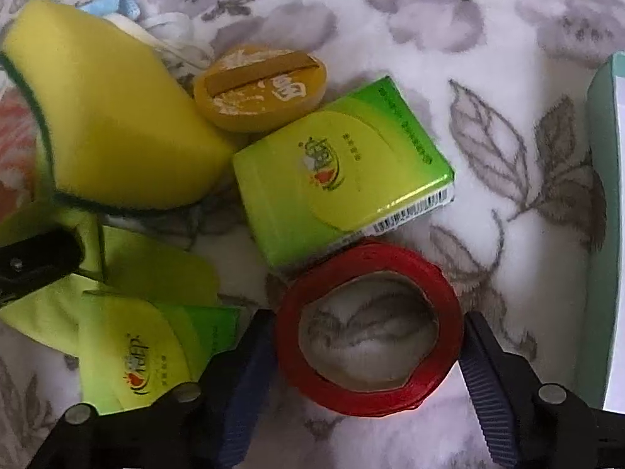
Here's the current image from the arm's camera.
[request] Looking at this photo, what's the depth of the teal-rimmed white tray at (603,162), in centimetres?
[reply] Around 11.3 centimetres.
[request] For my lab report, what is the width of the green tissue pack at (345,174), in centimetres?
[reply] I'd estimate 6.2 centimetres.
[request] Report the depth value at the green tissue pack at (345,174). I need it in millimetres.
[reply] Approximately 118 millimetres.
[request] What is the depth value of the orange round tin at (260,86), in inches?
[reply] That's 5.2 inches.
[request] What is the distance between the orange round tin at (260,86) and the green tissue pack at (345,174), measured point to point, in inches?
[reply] Somewhere around 1.9 inches.
